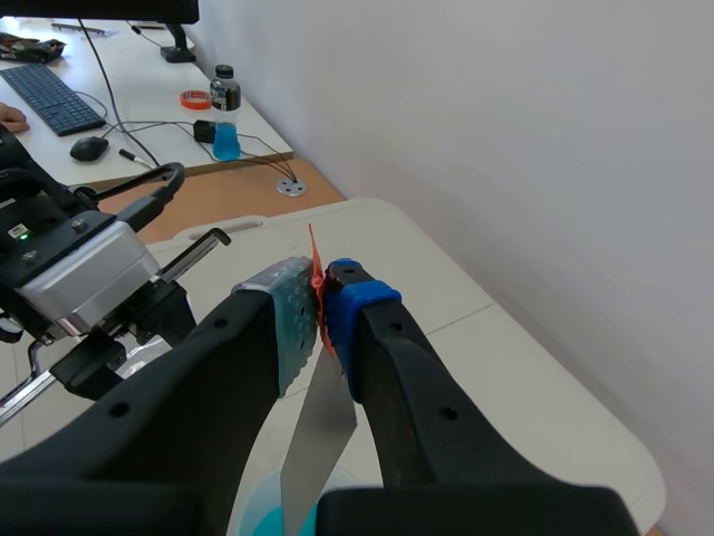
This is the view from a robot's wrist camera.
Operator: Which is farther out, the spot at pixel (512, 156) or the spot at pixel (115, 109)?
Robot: The spot at pixel (115, 109) is further away.
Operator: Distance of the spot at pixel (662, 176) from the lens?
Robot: About 19.8 inches.
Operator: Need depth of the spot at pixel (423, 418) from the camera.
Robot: Somewhere near 2.5 inches.
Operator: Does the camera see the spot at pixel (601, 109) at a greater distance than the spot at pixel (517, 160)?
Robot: No
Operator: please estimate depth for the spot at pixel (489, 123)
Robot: Looks like 26.7 inches.
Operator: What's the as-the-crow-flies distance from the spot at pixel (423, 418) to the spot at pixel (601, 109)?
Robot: It's about 23.4 inches.
